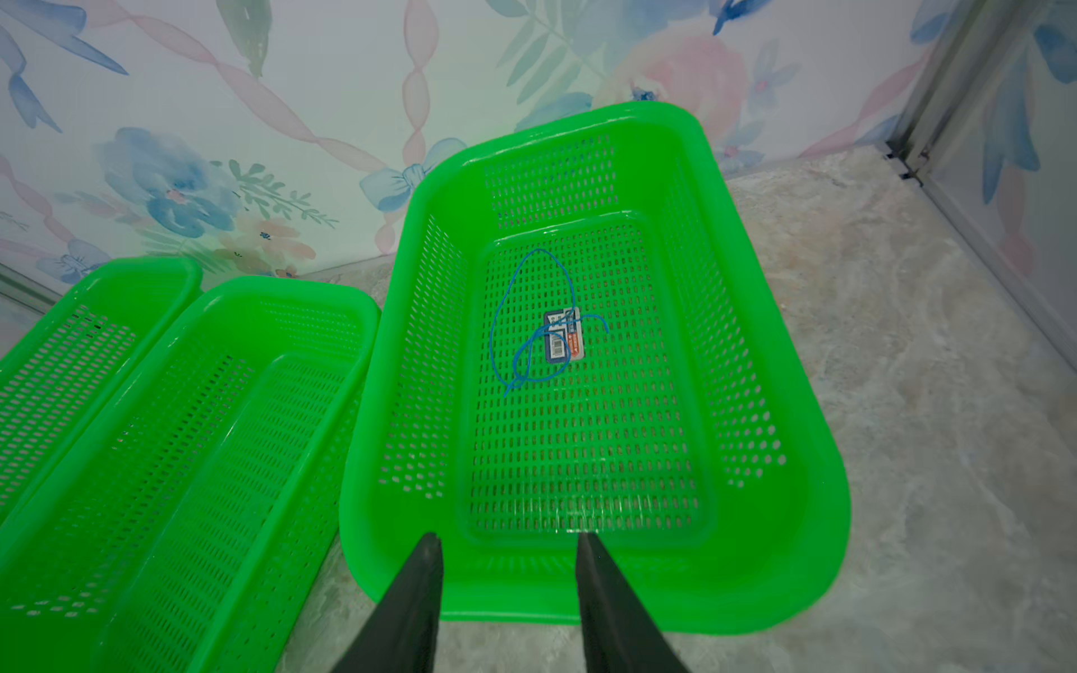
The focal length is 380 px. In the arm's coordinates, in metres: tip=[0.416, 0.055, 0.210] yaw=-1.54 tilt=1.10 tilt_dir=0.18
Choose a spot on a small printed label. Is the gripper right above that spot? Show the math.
Small printed label: at (570, 328)
Spot straight below the gripper: (600, 595)
Error right in the picture ≈ -0.004 m
Error up in the picture ≈ 0.201 m
Picture right, in the arm's axes = (cos(yaw), sin(yaw)) = (cos(-1.54), sin(-1.54)) = (0.031, -1.000)
Picture up, in the arm's axes = (-sin(yaw), cos(yaw)) = (1.000, 0.031)
Move = error right * picture right + error up * picture up = -0.004 * (0.031, -1.000) + 0.201 * (1.000, 0.031) = (0.201, 0.010) m
New position = tip + move = (0.416, 0.055) + (0.201, 0.010) = (0.617, 0.065) m
Distance to move = sqrt(0.201^2 + 0.010^2) = 0.201 m
Lined up (within 0.02 m)? 0.201 >= 0.02, so no
